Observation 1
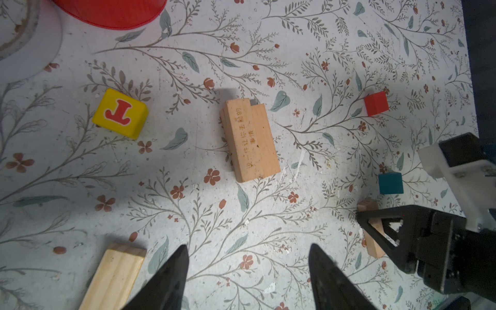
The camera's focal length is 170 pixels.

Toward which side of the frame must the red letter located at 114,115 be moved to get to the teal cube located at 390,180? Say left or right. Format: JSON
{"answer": "right"}
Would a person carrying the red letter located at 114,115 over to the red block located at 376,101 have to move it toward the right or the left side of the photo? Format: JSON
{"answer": "right"}
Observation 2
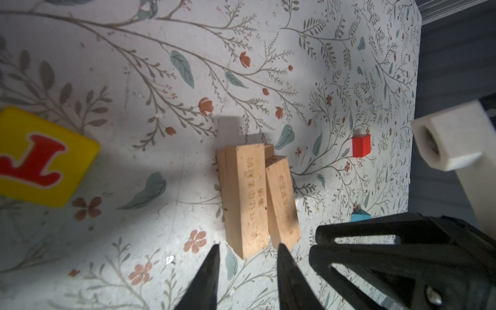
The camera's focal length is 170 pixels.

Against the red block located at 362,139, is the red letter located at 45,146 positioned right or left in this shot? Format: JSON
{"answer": "left"}
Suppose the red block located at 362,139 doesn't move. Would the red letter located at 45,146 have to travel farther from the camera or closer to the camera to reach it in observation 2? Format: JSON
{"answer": "farther"}
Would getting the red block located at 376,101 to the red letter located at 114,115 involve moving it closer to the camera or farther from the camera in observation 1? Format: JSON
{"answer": "closer"}
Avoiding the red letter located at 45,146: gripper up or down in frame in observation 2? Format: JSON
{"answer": "down"}
